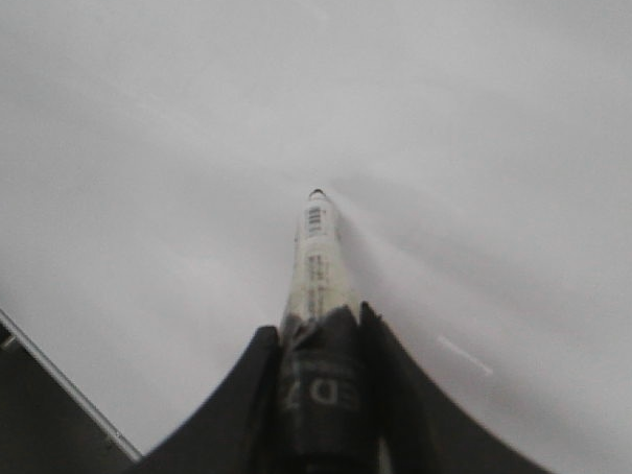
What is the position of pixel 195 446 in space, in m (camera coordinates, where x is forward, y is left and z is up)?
(0.071, 0.016, -0.028)

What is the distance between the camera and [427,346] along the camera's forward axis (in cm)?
22.8

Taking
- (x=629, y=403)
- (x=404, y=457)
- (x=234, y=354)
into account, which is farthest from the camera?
(x=234, y=354)

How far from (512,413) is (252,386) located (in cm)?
16.8

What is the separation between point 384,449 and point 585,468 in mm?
178

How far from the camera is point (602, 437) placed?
0.200 m

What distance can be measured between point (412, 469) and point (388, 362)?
2.9cm

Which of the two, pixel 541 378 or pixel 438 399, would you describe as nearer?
pixel 438 399

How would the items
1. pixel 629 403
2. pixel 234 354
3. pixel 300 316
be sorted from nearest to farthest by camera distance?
1. pixel 300 316
2. pixel 629 403
3. pixel 234 354

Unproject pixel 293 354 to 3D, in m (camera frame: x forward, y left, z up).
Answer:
(0.098, 0.004, -0.022)

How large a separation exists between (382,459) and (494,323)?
162 millimetres

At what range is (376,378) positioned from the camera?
9.3 cm

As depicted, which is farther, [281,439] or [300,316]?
[300,316]

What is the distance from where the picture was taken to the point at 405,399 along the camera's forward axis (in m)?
0.081

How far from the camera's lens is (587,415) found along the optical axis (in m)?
0.202

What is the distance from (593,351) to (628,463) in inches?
1.67

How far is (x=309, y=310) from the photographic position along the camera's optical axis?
118mm

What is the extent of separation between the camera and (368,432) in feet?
0.239

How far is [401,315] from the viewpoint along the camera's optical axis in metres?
0.229

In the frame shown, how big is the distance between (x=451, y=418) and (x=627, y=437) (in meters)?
0.161

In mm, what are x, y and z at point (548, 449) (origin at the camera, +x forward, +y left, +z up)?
(213, -94, -86)

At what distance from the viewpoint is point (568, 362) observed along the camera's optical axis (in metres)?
0.204

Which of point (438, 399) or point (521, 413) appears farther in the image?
point (521, 413)
